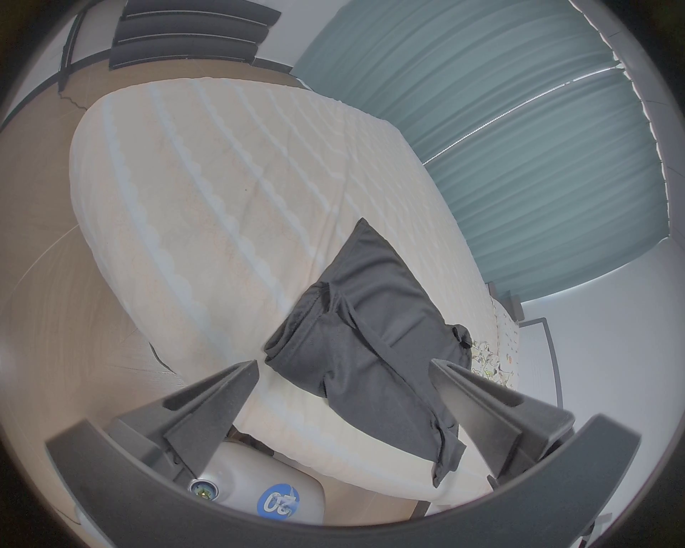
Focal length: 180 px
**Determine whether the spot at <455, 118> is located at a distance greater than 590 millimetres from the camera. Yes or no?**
Yes

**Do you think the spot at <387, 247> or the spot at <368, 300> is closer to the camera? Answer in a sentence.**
Pretty sure it's the spot at <368, 300>.

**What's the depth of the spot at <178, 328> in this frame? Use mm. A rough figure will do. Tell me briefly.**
Roughly 125 millimetres.

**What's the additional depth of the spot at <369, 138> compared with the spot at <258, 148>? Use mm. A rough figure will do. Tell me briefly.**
By about 330 millimetres.

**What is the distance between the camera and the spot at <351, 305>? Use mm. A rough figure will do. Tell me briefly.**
Depth: 249 millimetres.

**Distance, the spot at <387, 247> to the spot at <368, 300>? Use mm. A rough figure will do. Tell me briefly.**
Approximately 133 millimetres.

